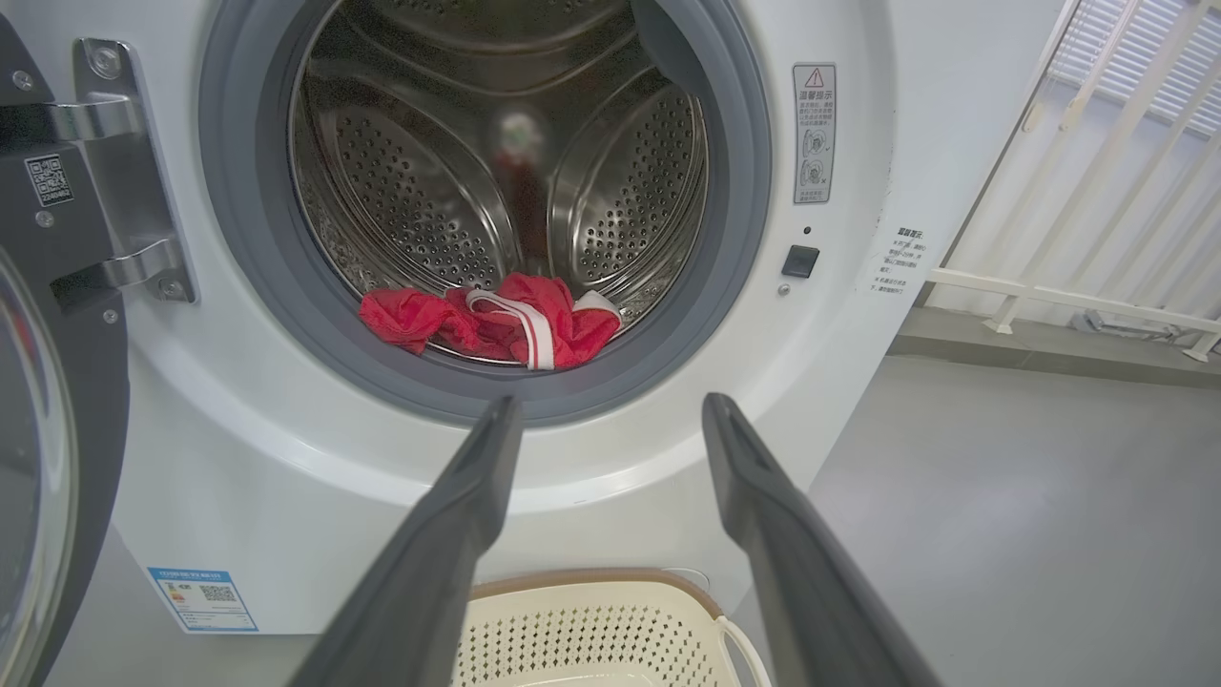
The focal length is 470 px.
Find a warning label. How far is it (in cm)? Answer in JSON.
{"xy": [815, 133], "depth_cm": 28.9}
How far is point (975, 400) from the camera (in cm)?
127.3
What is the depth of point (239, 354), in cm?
31.5
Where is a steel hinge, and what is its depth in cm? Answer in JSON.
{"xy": [124, 171], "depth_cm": 23.2}
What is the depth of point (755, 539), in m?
0.075
